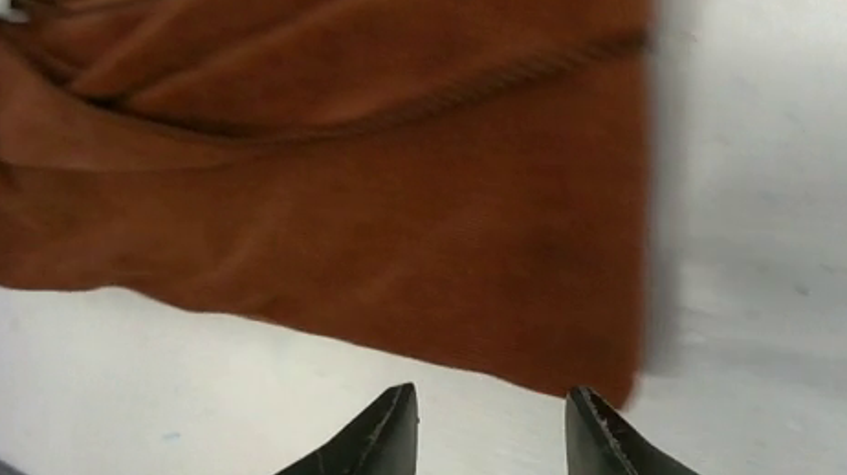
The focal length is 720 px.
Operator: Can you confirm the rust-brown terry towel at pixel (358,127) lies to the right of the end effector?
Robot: No.
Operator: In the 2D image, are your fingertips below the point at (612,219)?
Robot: Yes.
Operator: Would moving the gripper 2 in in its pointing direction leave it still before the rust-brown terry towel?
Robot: Yes.
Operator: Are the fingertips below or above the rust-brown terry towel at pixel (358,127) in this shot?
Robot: Below.
